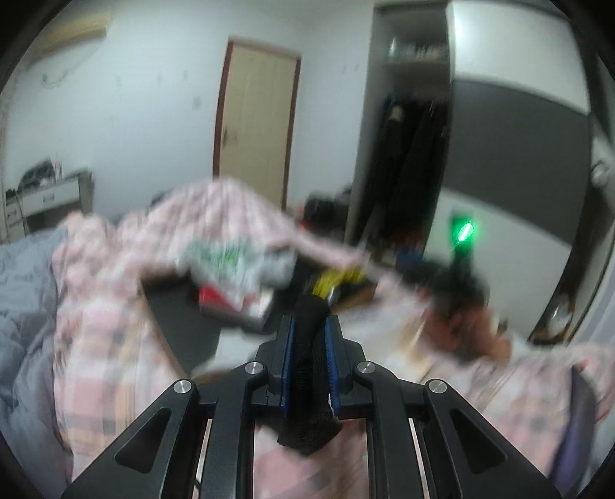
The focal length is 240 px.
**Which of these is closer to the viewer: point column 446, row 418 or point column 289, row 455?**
That's point column 446, row 418.

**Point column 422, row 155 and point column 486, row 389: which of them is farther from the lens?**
Point column 422, row 155 is farther.

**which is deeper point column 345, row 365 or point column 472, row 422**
Point column 345, row 365 is further.

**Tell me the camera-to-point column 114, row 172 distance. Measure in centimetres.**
139.4 cm from the camera.

